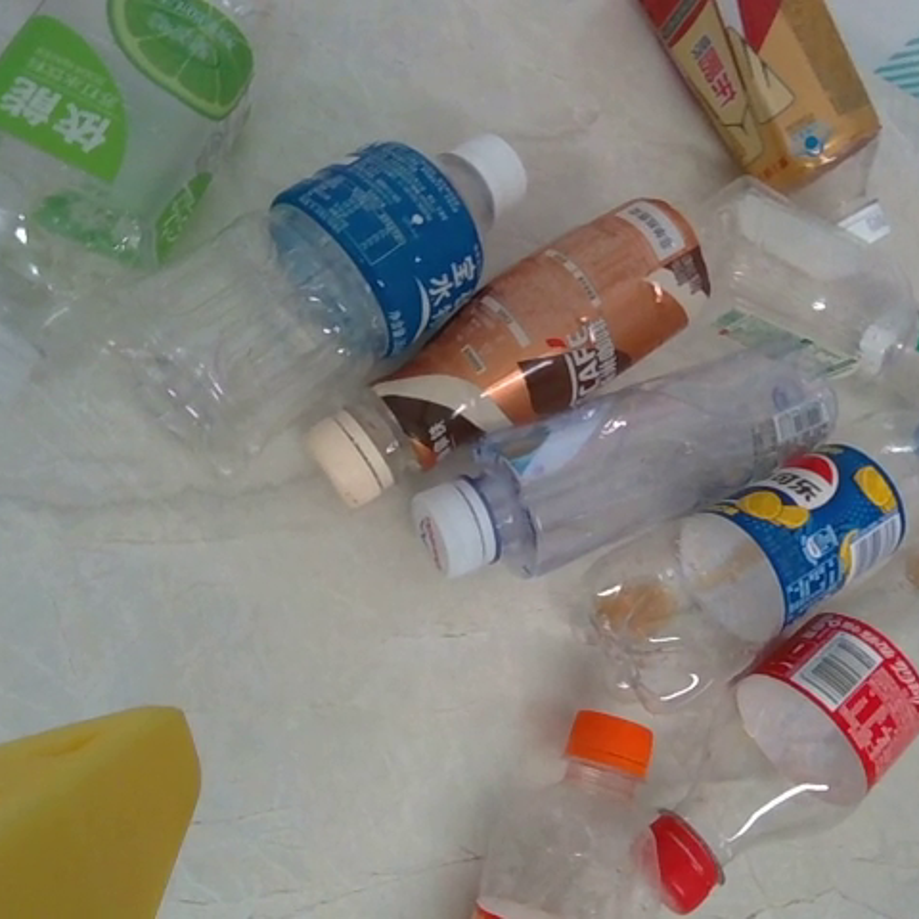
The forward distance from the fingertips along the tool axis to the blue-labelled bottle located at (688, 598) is 15.1 centimeters.
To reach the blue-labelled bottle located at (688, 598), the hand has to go right.
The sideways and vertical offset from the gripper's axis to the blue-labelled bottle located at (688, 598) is 4.3 centimeters right and 8.9 centimeters down.
